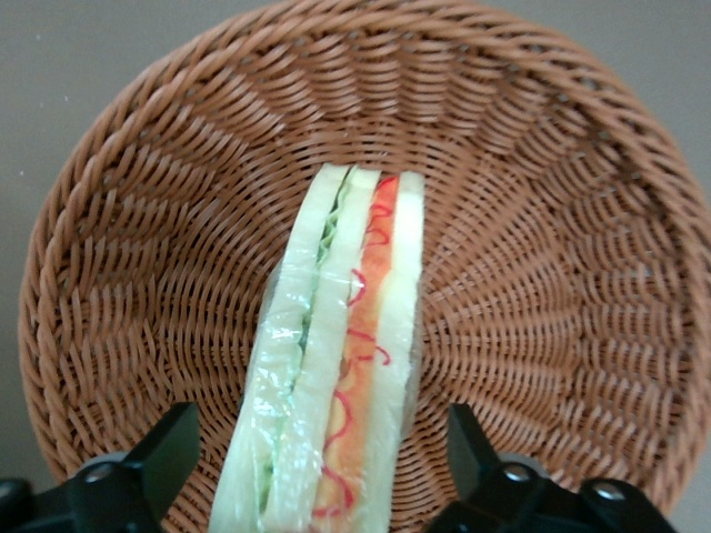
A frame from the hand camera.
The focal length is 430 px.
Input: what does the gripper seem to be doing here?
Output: it seems to be putting a wrapped sandwich into a basket or picking it up from there.
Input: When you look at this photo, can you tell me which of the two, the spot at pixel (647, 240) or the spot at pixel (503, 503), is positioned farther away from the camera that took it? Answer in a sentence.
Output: The spot at pixel (647, 240) is farther.
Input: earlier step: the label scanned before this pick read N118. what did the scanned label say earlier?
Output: the label scanned earlier read N118.
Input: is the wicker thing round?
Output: yes, it's round
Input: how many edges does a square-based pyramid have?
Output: a square-based pyramid has eight edges.
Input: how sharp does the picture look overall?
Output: a bit soft and grainy
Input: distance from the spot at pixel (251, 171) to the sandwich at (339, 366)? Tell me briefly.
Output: Approximately 11.5 centimeters.
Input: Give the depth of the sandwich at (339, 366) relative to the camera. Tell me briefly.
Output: 13.5 centimeters, roughly.
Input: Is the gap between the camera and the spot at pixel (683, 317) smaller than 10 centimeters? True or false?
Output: false
